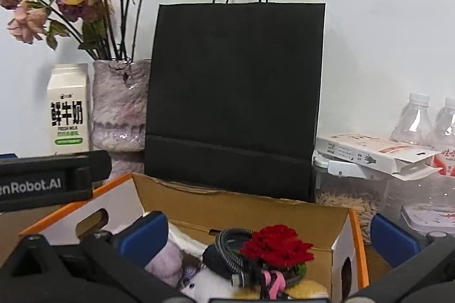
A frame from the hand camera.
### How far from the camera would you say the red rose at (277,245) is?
Around 245 millimetres.

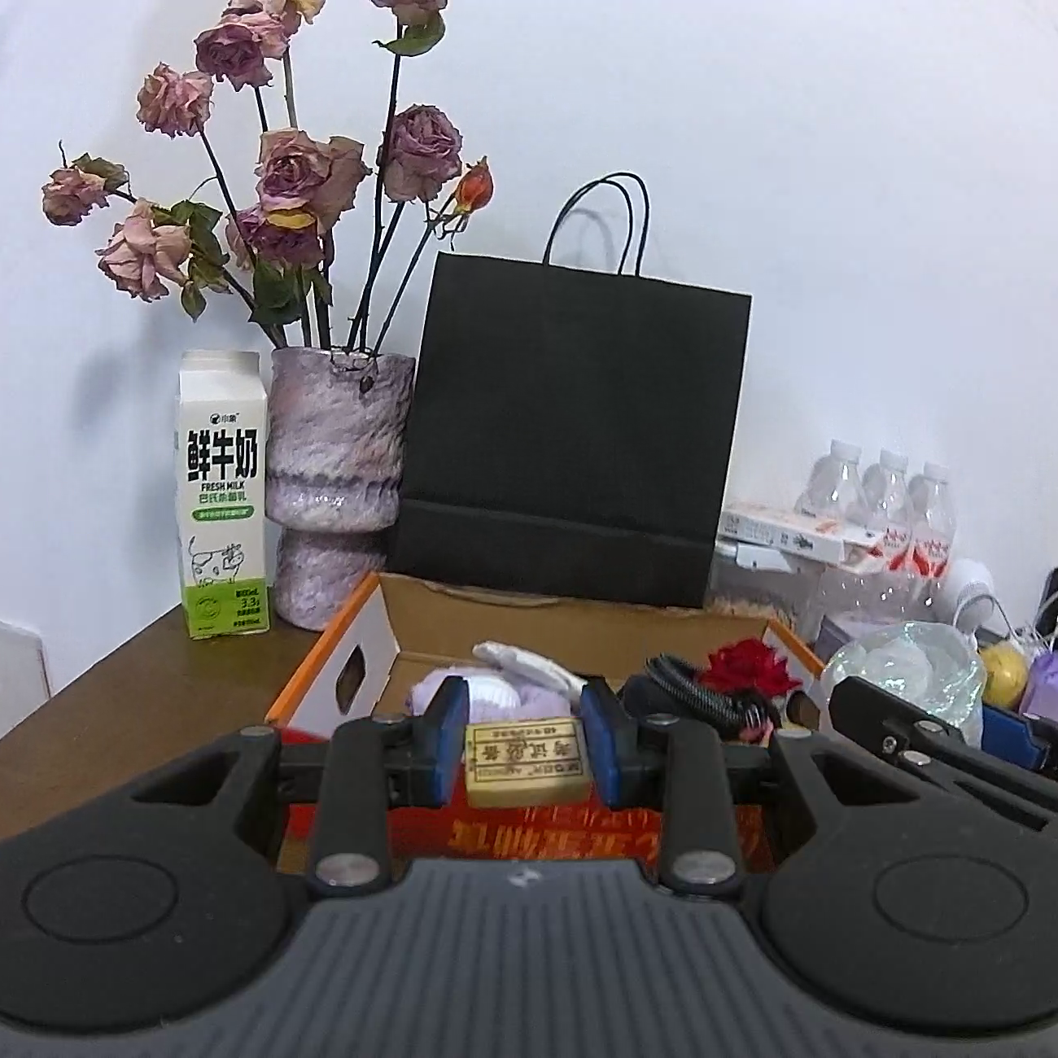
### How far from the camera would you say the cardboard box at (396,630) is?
Around 472 millimetres.

